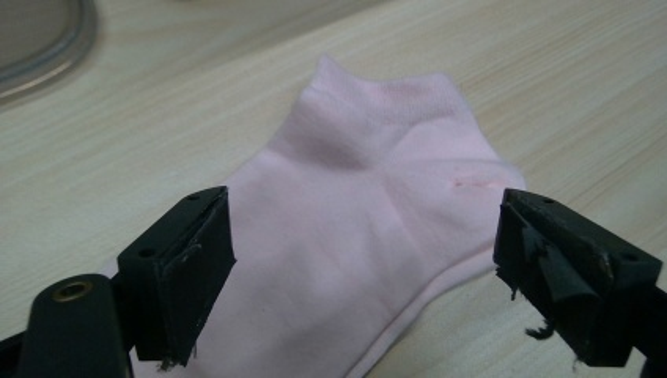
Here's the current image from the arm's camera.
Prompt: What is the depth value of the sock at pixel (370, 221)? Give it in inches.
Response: 5

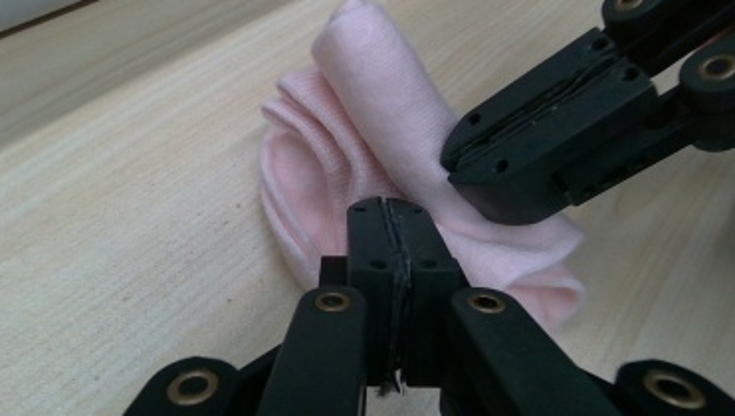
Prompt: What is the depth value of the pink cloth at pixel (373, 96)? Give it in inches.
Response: 4

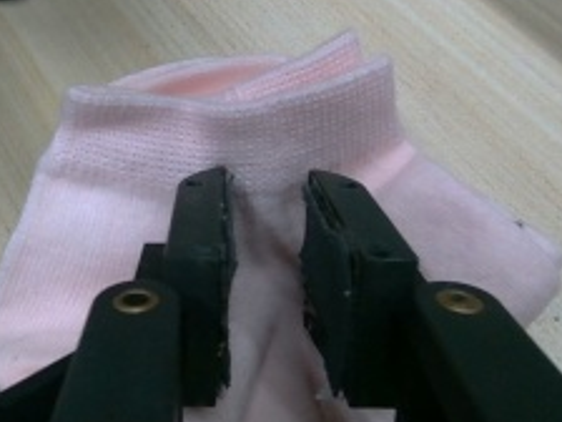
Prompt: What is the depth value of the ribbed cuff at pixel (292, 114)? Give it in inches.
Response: 4

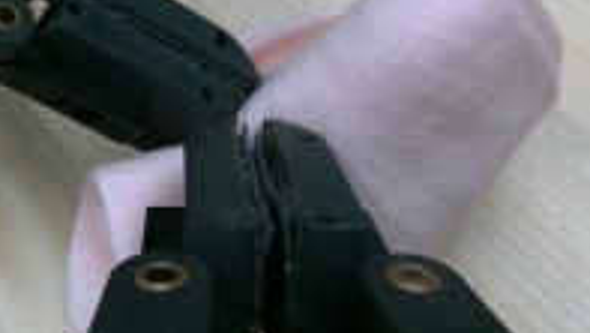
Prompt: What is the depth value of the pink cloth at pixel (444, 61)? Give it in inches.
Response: 3

